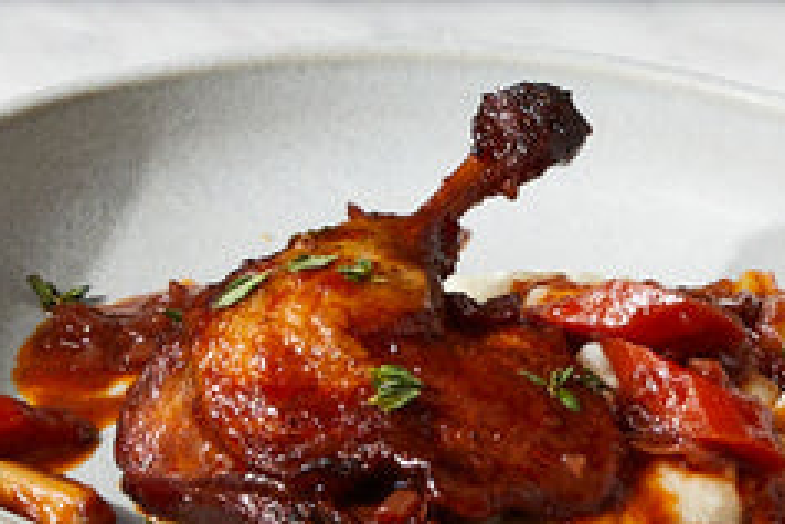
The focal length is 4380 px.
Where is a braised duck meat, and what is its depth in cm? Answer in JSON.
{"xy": [375, 389], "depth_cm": 75.0}
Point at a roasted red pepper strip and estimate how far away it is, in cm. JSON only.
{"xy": [637, 316], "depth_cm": 78.7}
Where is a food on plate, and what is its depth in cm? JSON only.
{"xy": [462, 412], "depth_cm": 75.0}
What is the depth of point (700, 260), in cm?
89.4
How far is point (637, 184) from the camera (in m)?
0.907
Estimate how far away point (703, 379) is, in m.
0.773
